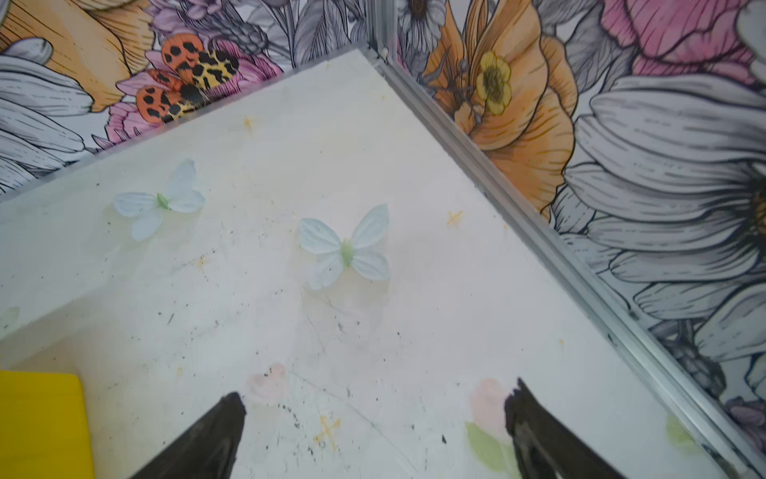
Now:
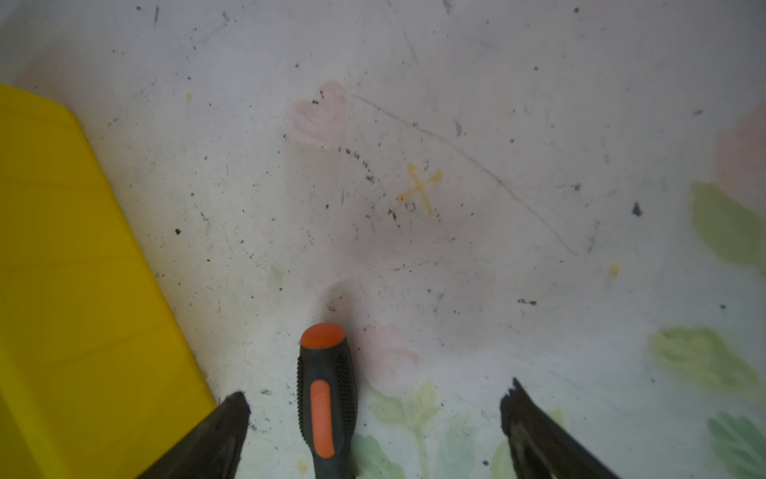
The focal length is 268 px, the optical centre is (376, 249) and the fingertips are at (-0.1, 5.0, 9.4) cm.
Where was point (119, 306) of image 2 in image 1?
out of view
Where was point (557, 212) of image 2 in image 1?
[405, 443]
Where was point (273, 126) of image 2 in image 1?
[236, 390]
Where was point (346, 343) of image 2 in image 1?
out of view
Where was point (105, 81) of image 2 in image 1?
[118, 357]
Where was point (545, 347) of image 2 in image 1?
out of view
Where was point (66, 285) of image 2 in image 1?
out of view
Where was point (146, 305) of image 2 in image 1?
out of view
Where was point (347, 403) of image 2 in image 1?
out of view
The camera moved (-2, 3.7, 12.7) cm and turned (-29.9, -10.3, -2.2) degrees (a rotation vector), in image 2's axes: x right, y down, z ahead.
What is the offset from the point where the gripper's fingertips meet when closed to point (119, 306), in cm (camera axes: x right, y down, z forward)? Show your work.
In image 1: out of view, so can't triangulate
Depth by eye ≈ 14.4 cm
Right of the camera ≈ -13.8 cm
Down from the camera ≈ 2.8 cm
Offset = (right, down, depth) - fingertips = (-13.8, 2.8, 14.4) - (-0.1, 5.0, 9.4) = (-13.7, -2.2, 5.0) cm
Between the fingers? no
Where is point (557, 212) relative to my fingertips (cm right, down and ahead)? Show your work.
In image 1: (405, 443)
Lens distortion: small
Without the rotation = (405, 443) rotated by (29.9, 10.3, 2.2) degrees = (442, 281)
Shift in x = 442 - 557 = -115 px
Pixels from centre = 442 - 376 = 66 px
Depth = (focal length × move right - pixels from centre × move ahead) / shift = (268 × (-2) - 66 × 12.7) / (-115) = (-536 - 838.2) / (-115) = -1374.2 / (-115) = 11.9 cm
Right of the camera = (x - centre x) × depth / focal length = (557 - 376) × 11.9 / 268 = 8.0 cm
Down from the camera = (y - centre y) × depth / focal length = (212 - 249) × 11.9 / 268 = -1.6 cm
Offset = (right, down, depth) - fingertips = (8.0, -1.6, 11.9) - (-0.1, 5.0, 9.4) = (8.1, -6.6, 2.5) cm
Between the fingers? no
